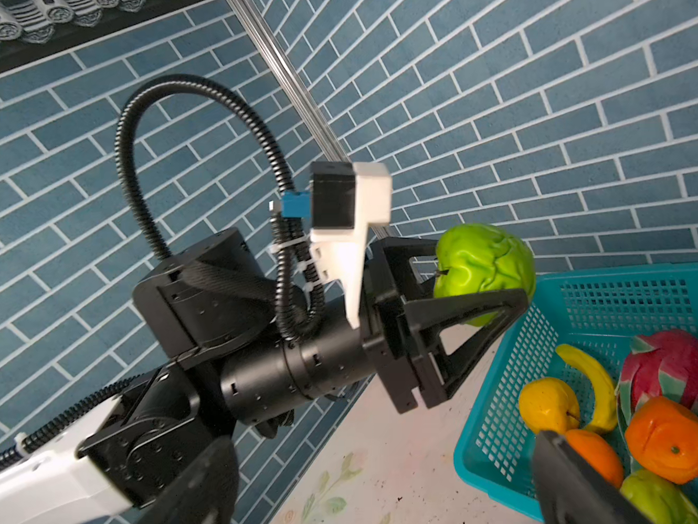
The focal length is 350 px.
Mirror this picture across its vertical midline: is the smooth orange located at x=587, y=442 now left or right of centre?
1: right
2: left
2
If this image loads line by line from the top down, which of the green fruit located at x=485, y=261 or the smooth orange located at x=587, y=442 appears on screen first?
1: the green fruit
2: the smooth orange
1
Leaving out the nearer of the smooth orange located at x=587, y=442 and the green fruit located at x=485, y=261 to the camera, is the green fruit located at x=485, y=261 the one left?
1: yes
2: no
2
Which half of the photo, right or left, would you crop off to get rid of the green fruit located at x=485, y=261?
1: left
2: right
2
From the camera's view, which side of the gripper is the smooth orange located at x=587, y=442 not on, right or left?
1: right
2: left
2
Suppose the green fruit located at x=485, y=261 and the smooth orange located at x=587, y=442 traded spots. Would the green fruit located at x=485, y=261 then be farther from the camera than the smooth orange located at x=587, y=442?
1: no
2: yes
2
